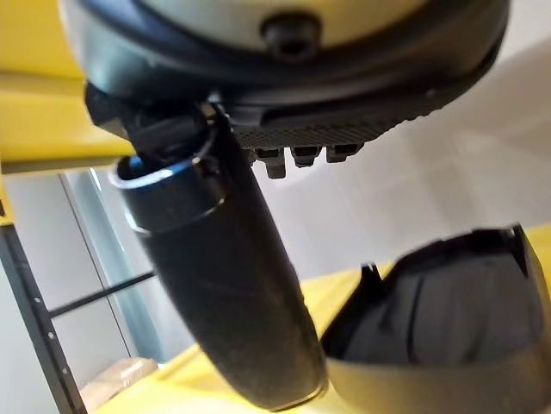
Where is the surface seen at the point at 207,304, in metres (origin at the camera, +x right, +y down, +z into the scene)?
(-0.018, 0.023, 0.068)

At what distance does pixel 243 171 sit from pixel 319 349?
0.070 m

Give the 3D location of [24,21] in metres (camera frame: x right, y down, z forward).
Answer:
(-0.206, -0.160, 0.207)

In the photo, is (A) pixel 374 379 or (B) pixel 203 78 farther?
(A) pixel 374 379

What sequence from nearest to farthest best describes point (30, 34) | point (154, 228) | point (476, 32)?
1. point (476, 32)
2. point (154, 228)
3. point (30, 34)

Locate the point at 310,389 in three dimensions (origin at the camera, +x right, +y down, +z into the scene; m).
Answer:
(0.012, 0.061, 0.091)

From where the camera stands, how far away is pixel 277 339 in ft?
0.254

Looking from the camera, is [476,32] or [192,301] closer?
[476,32]

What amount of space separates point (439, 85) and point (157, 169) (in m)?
0.064

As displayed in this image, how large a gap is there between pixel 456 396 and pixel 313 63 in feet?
0.638

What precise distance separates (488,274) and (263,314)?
11.65 inches

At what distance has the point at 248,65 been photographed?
0.157 feet

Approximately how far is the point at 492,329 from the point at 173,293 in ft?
0.811

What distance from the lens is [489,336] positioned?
198 mm

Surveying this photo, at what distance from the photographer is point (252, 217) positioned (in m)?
0.067

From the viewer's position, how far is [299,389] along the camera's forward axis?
0.291 ft

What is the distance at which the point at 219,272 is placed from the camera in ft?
0.215

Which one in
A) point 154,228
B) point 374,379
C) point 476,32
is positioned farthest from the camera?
point 374,379

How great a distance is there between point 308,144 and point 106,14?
0.056 m

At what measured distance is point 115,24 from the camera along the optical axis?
43 mm

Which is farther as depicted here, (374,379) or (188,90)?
(374,379)

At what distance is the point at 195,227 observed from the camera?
0.062 m

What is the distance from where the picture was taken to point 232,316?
7.0 centimetres
